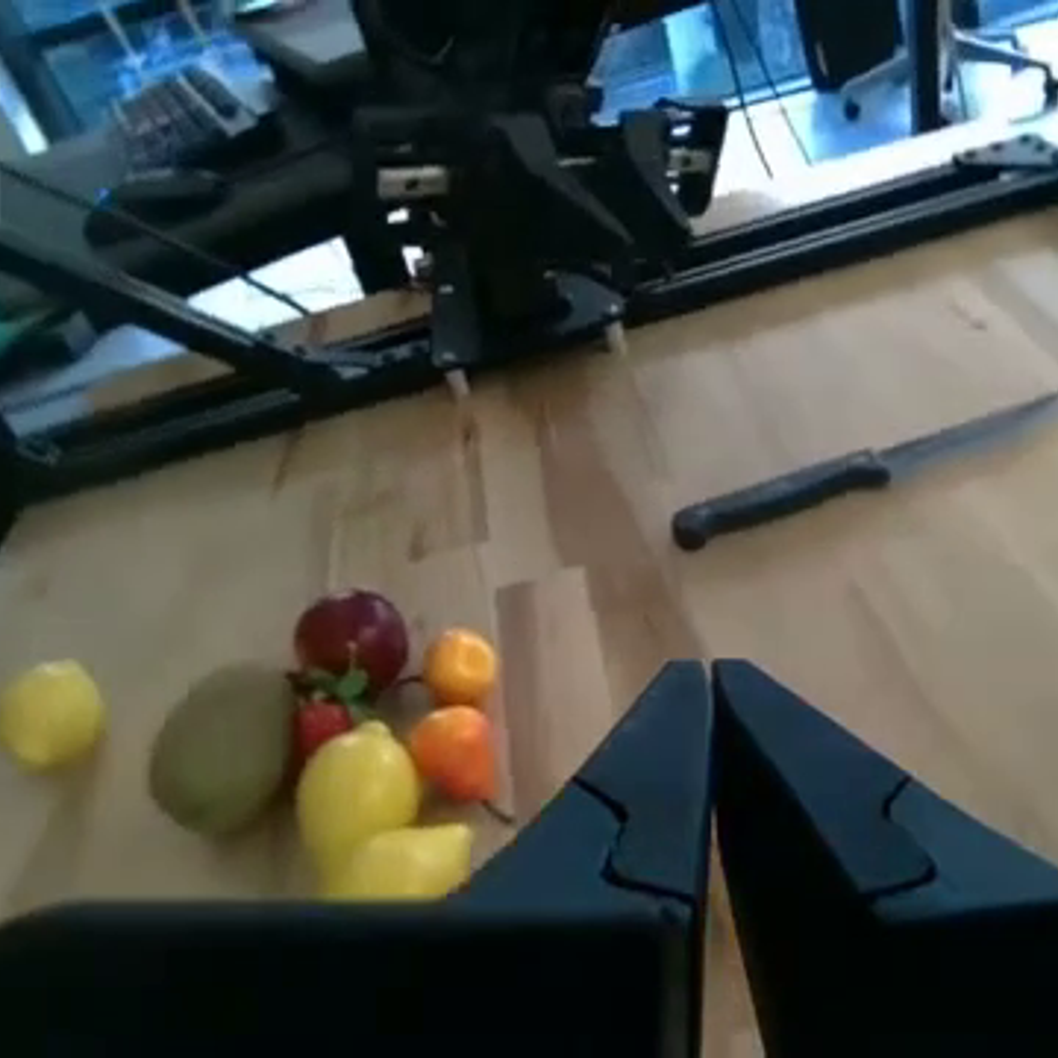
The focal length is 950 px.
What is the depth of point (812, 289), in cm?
61.9
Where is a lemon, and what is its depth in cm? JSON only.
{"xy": [54, 715], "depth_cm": 41.4}
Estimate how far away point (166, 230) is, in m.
0.806
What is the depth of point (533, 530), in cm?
48.9
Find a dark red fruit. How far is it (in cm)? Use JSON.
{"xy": [354, 633], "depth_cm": 39.7}
